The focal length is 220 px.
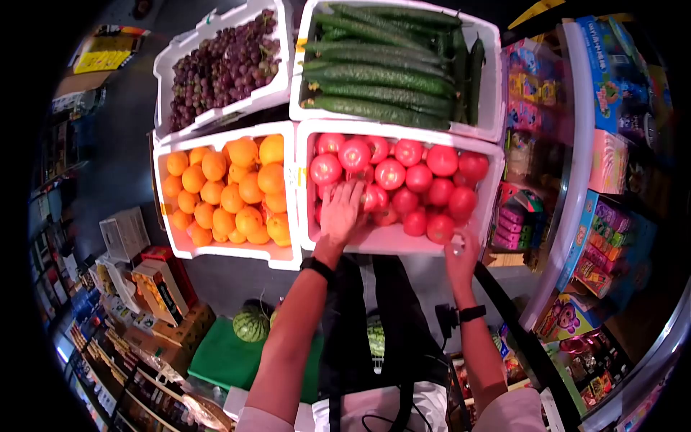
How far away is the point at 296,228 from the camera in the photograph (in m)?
0.50

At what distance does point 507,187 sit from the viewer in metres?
0.46

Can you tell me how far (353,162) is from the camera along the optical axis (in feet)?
1.47

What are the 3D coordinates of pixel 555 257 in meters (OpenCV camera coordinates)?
(0.333, 0.056, 0.286)

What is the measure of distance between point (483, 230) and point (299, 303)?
1.490 ft

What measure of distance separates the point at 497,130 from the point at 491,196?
163 mm

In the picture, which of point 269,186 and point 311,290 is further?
point 269,186

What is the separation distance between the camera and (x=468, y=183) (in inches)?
20.07

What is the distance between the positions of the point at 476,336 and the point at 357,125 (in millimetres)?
466

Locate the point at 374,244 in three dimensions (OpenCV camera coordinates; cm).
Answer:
(1.4, 4.6, 53.7)

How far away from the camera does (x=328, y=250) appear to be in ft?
1.32

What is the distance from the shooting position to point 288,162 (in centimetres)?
44.4

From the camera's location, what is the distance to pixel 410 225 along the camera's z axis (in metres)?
0.57

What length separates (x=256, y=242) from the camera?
0.61 meters

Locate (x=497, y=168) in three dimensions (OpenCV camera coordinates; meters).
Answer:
(0.301, -0.132, 0.441)

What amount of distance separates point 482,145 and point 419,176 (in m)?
0.17

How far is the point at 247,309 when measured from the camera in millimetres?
1140

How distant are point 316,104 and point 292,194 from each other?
203 mm

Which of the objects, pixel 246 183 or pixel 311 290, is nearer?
pixel 311 290

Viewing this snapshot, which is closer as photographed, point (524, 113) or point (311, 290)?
point (311, 290)

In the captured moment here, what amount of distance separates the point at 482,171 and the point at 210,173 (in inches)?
26.78
